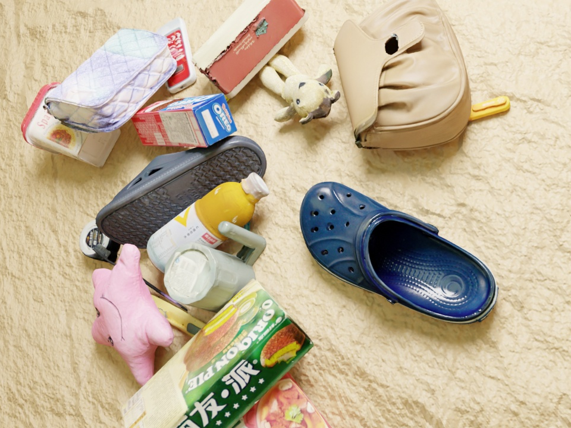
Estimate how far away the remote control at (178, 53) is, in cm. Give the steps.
Opposite edges: (169, 21), (183, 89)
Real span parallel to the image plane ≈ 11.7 cm
Apparent span = √((183 - 169)² + (89 - 21)²) = 69 px
Focal length ≈ 550 px
Distance from the camera = focal length · real span / apparent span = 550 · 11.7 / 69 = 93.3 cm
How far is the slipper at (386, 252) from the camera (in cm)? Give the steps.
Opposite edges: (300, 210), (496, 300)
Real span parallel to the image plane ≈ 24.7 cm
Apparent span = √((496 - 300)² + (300 - 210)²) = 216 px
Distance from the camera = focal length · real span / apparent span = 550 · 24.7 / 216 = 62.9 cm
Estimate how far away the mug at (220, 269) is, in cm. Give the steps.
Opposite edges: (175, 300), (251, 231)
Real span parallel to the image plane ≈ 13.5 cm
Apparent span = √((251 - 175)² + (300 - 231)²) = 103 px
Distance from the camera = focal length · real span / apparent span = 550 · 13.5 / 103 = 72.1 cm
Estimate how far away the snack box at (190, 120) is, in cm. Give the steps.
Opposite edges: (135, 128), (233, 116)
Real span parallel to the image plane ≈ 14.2 cm
Apparent span = √((233 - 135)² + (128 - 116)²) = 99 px
Distance from the camera = focal length · real span / apparent span = 550 · 14.2 / 99 = 78.9 cm
